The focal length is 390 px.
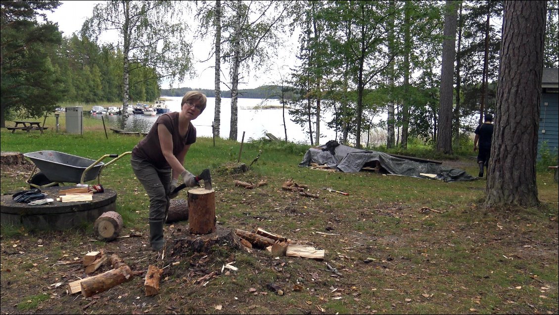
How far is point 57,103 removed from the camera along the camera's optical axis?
21.7 meters

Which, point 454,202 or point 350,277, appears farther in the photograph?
point 454,202

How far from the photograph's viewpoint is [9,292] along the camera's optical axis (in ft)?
11.0

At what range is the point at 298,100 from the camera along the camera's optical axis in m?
26.1

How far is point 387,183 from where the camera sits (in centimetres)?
961

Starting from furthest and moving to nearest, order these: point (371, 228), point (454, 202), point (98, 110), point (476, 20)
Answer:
point (98, 110)
point (476, 20)
point (454, 202)
point (371, 228)

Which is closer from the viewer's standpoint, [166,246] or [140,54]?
[166,246]

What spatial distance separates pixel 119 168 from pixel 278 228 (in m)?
5.73

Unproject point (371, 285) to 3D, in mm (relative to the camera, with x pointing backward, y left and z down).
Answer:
(-3488, -826, 1144)

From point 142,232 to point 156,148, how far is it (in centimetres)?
166

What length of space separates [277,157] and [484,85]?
13.1 m

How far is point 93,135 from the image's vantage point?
16375 millimetres

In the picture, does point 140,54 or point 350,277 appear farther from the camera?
point 140,54

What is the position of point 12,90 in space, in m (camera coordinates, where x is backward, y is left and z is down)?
(-18.39, 12.59, -3.14)

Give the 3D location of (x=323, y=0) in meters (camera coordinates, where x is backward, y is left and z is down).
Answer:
(-13.68, -1.54, -5.51)

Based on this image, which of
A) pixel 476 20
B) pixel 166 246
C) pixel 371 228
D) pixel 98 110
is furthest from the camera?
pixel 98 110

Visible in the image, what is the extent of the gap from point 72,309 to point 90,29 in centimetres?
2012

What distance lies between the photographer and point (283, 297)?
10.1ft

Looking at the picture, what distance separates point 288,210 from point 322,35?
9.03m

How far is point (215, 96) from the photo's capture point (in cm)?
1886

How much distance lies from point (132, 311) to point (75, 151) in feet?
34.4

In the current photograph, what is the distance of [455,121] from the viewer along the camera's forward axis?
20281 millimetres

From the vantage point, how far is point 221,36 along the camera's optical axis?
18.4 m
